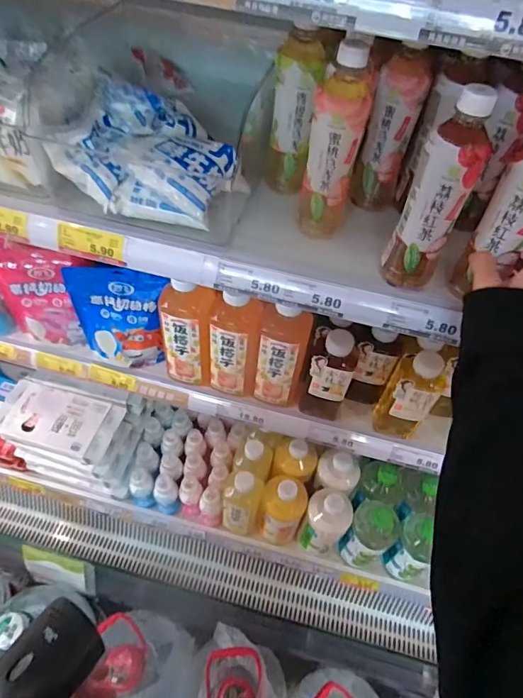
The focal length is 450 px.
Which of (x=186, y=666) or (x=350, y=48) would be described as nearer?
(x=350, y=48)

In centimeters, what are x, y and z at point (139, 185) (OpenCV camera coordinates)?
(-15.1, -20.2, 55.8)

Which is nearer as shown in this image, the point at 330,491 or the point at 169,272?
the point at 169,272

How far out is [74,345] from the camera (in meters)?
0.840

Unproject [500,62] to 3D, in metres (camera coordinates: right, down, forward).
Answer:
(0.262, -0.313, 0.494)

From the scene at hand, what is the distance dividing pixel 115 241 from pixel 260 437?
60.5 cm

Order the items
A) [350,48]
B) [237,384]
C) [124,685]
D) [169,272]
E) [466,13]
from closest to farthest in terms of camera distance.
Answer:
1. [466,13]
2. [350,48]
3. [169,272]
4. [237,384]
5. [124,685]

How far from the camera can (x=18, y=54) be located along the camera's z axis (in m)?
0.628

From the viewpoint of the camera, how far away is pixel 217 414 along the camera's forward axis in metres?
0.830

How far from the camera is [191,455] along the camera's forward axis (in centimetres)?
104.9

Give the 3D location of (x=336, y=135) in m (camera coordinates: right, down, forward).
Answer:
(0.080, -0.229, 0.484)

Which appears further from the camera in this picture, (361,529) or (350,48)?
(361,529)

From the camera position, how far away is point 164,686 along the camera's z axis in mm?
951

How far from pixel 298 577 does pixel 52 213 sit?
94.9cm

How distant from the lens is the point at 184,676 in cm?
98.0

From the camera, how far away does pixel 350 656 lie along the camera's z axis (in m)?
1.025

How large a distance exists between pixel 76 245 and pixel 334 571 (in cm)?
90.2

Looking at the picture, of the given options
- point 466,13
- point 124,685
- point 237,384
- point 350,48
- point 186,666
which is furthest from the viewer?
point 186,666

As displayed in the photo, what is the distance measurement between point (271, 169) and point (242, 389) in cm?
36.4

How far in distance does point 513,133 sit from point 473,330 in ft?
0.806

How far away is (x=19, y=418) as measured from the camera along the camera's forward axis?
96.2 centimetres

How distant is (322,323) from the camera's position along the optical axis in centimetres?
72.6

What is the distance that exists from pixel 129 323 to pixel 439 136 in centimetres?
55.1
